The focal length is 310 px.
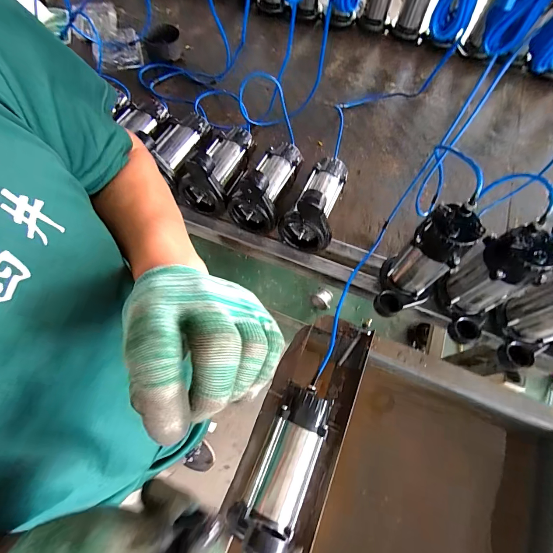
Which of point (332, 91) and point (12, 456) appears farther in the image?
point (332, 91)

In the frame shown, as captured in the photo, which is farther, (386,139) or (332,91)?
(332,91)

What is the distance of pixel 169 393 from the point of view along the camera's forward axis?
5.61 inches

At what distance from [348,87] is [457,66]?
42.4 cm

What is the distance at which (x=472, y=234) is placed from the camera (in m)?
0.520

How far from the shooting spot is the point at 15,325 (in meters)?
0.195

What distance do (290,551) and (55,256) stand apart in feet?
1.594

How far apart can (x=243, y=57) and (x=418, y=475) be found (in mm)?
1392

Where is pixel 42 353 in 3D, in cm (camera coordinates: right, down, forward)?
(-15.9, 5.3, 21.4)

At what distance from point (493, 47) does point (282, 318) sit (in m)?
1.039

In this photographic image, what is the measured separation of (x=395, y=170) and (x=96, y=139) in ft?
2.604

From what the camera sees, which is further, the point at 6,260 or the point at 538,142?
the point at 538,142

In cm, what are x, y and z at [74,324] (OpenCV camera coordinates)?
(-14.8, 3.5, 23.1)

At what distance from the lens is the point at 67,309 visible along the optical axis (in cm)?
22.3

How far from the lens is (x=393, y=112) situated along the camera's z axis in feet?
3.214

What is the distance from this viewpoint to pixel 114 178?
0.339 meters

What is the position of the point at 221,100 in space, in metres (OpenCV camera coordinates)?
(-0.166, -0.531, 0.950)

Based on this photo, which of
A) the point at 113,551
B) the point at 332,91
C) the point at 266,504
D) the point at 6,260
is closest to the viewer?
the point at 113,551

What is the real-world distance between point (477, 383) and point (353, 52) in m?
1.104

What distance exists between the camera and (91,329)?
0.248 m

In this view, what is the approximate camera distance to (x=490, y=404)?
25.79 inches

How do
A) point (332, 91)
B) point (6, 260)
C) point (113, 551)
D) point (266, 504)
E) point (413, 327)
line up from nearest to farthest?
point (113, 551) → point (6, 260) → point (266, 504) → point (332, 91) → point (413, 327)

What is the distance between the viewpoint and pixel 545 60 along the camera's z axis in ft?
1.847
